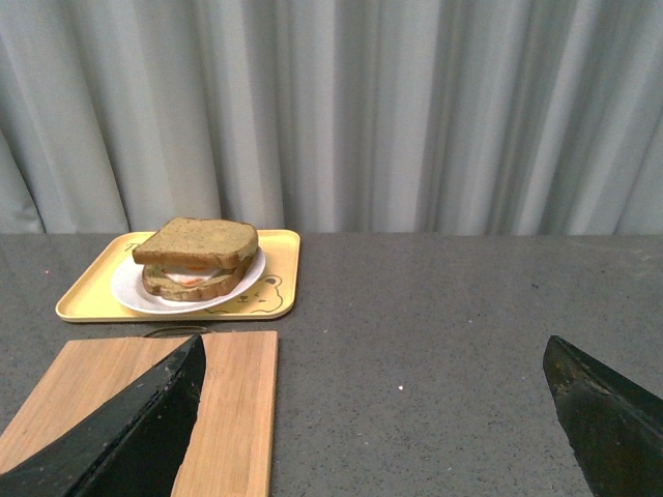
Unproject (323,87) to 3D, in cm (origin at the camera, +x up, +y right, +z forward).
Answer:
(25.2, -1.3, 62.4)

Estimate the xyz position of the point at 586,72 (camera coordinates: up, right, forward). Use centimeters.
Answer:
(26.5, 37.3, 59.8)

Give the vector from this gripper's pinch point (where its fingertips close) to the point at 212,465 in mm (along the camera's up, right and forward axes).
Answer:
(-155, -108, 242)

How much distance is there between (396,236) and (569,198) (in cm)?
30.8

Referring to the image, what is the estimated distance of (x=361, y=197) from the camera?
0.736 m

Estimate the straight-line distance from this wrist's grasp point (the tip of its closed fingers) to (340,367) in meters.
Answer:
0.367

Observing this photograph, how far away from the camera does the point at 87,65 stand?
0.611 m

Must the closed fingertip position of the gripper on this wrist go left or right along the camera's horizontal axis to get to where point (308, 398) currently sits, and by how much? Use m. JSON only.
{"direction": "left", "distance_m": 0.032}

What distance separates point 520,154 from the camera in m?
0.685

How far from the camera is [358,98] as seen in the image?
654 mm

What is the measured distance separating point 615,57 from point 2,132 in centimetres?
95.2

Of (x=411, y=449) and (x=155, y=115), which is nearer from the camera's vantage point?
(x=411, y=449)

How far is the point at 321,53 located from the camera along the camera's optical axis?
1.967 ft

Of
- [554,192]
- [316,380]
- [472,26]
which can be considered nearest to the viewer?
[316,380]

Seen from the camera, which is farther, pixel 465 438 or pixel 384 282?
pixel 384 282

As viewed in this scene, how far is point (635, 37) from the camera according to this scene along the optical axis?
0.574m

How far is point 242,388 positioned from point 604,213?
66.3cm

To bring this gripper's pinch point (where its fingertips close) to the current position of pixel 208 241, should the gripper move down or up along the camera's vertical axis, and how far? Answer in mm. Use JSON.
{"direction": "up", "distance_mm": 38}

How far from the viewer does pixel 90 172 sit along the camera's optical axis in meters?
0.669

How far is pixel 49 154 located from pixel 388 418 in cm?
63.1

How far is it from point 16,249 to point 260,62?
524 millimetres

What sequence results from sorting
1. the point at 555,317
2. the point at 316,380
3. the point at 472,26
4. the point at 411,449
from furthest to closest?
1. the point at 472,26
2. the point at 555,317
3. the point at 316,380
4. the point at 411,449

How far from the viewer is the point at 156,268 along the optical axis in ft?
1.764

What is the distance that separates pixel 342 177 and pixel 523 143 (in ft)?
0.996

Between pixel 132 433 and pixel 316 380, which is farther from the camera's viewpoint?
pixel 316 380

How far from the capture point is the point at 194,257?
512 mm

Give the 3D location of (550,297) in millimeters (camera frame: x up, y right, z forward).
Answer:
(-60, 298, 559)
